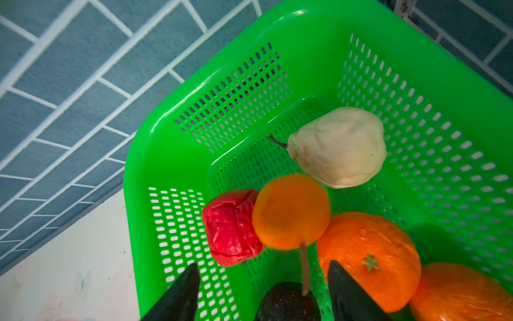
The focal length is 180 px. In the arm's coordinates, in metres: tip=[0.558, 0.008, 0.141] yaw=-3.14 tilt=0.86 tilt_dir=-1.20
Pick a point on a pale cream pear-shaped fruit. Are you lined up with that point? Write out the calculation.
Pale cream pear-shaped fruit: at (338, 147)
Going straight down, the gripper lands at: (299, 249)
Error right in the image ~ 0.049 m
Error up in the image ~ 0.076 m
Image right, in the arm's axes = (cos(yaw), sin(yaw)) = (cos(-3.14), sin(-3.14)) = (-1.000, -0.002)
Image up, in the arm's axes = (-sin(yaw), cos(yaw)) = (0.002, -1.000)
Move = error right * image right + error up * image up = 0.049 * (-1.000, -0.002) + 0.076 * (0.002, -1.000) = (-0.049, -0.076) m
New position = tip + move = (0.558, 0.008) + (-0.049, -0.076) = (0.509, -0.068) m
Length of the move = sqrt((-0.049)**2 + (-0.076)**2) = 0.090 m
Lined up (within 0.02 m)? 0.090 >= 0.02, so no
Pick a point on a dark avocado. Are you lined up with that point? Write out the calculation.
Dark avocado: at (286, 304)
Going straight down, the gripper lands at: (299, 249)
Error right in the image ~ -0.005 m
Error up in the image ~ -0.035 m
Image right, in the arm's axes = (cos(yaw), sin(yaw)) = (cos(-3.14), sin(-3.14)) = (-1.000, -0.002)
Image up, in the arm's axes = (-sin(yaw), cos(yaw)) = (0.002, -1.000)
Move = error right * image right + error up * image up = -0.005 * (-1.000, -0.002) + (-0.035) * (0.002, -1.000) = (0.005, 0.035) m
New position = tip + move = (0.558, 0.008) + (0.005, 0.035) = (0.563, 0.043) m
Length of the move = sqrt(0.005**2 + 0.035**2) = 0.035 m
Lined up (within 0.02 m)? 0.035 >= 0.02, so no
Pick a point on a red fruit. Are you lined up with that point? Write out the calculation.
Red fruit: at (230, 227)
Going straight down, the gripper lands at: (299, 249)
Error right in the image ~ -0.048 m
Error up in the image ~ 0.020 m
Image right, in the arm's axes = (cos(yaw), sin(yaw)) = (cos(-3.14), sin(-3.14)) = (-1.000, -0.002)
Image up, in the arm's axes = (-sin(yaw), cos(yaw)) = (0.002, -1.000)
Move = error right * image right + error up * image up = -0.048 * (-1.000, -0.002) + 0.020 * (0.002, -1.000) = (0.048, -0.020) m
New position = tip + move = (0.558, 0.008) + (0.048, -0.020) = (0.606, -0.012) m
Length of the move = sqrt(0.048**2 + (-0.020)**2) = 0.052 m
Lined up (within 0.02 m)? 0.052 >= 0.02, so no
